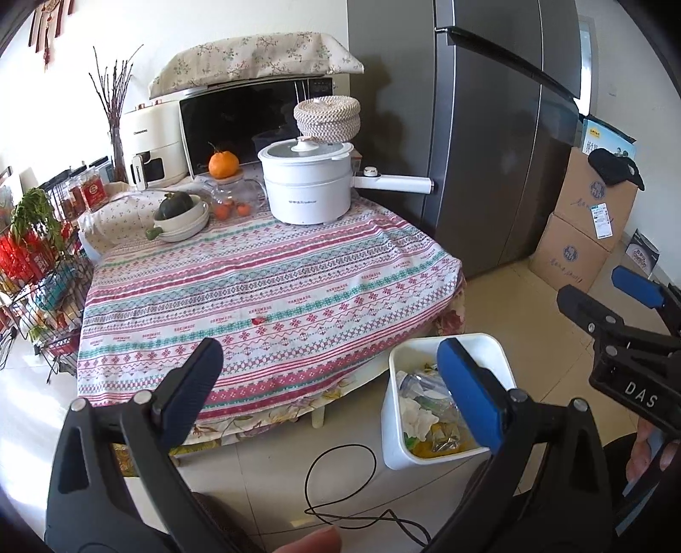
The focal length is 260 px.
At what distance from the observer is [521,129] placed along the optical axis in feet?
1.760

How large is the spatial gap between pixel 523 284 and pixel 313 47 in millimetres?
1147

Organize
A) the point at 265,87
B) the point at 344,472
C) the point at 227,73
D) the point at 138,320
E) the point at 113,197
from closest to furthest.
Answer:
the point at 138,320 < the point at 344,472 < the point at 227,73 < the point at 265,87 < the point at 113,197

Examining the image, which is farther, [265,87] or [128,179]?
[128,179]

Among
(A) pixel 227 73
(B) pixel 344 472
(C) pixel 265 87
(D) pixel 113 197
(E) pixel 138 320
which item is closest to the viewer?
(E) pixel 138 320

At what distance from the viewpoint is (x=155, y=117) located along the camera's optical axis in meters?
0.566

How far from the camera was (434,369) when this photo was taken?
457 mm

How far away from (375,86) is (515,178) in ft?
1.806

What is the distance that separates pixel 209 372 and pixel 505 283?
1.099 m

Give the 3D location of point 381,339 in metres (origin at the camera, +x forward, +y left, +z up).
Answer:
(0.385, -0.080, -0.109)

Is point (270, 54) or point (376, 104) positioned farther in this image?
point (376, 104)

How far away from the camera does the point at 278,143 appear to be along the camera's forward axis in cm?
64.4

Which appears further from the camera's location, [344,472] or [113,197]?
[113,197]

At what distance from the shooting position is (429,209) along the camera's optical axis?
0.665 m

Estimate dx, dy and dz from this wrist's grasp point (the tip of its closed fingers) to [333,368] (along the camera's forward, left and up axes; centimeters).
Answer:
(22.4, -0.5, -10.7)

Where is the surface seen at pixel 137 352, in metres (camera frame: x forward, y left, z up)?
(0.343, 0.328, -0.143)

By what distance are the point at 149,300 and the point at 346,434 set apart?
0.528 m

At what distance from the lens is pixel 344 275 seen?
1.622ft

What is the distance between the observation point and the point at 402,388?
1.326 feet

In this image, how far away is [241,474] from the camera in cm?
43.7

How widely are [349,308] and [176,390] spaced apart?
36.4cm

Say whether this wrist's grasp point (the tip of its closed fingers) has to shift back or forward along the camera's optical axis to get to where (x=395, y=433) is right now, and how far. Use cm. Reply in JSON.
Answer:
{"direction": "forward", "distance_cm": 19.3}

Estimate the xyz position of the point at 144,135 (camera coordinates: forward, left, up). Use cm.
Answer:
(58.2, 57.0, 41.0)

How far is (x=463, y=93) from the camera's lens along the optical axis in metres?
0.433

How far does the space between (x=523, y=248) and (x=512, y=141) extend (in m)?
0.580

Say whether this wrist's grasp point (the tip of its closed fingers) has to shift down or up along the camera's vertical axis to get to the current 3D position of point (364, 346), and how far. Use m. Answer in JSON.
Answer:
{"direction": "down", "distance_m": 0.081}

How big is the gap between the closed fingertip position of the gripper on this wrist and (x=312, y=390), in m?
0.263
